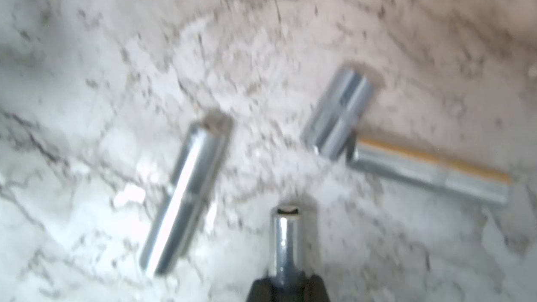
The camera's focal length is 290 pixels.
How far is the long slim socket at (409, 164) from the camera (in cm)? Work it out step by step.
Real size ~ 5.2 cm
Edges: (348, 149), (510, 191)
Apparent size = sqrt((510 - 348)**2 + (191 - 149)**2) = 167 px
Distance = focal length * real size / apparent size = 290 * 5.2 / 167 = 9.0 cm
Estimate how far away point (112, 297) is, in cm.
10.2
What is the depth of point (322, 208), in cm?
9.8
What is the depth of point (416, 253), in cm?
9.8
